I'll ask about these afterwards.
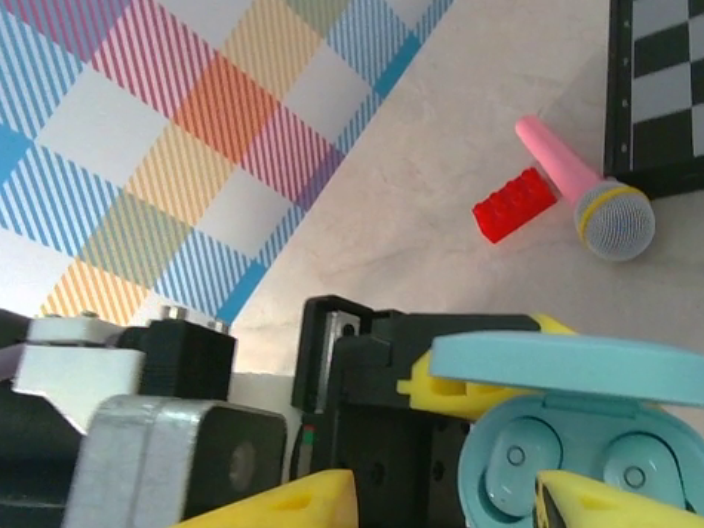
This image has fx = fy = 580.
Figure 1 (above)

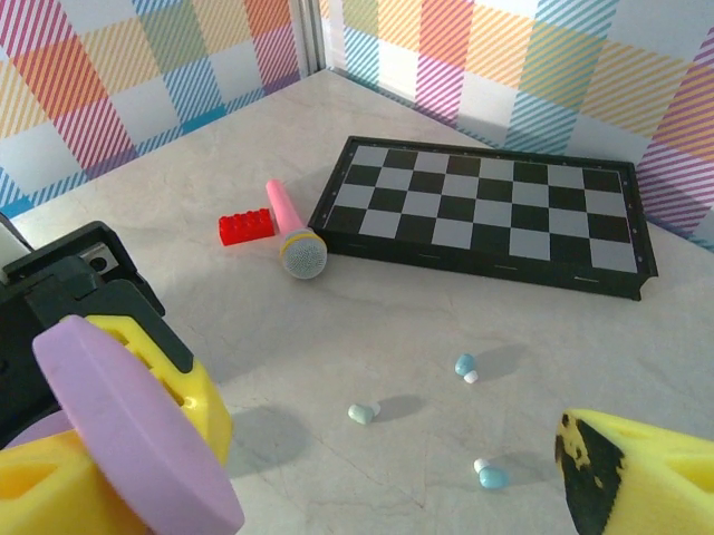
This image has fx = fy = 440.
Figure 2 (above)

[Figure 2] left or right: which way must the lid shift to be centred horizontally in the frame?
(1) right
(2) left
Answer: 1
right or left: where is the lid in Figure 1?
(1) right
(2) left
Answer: 1
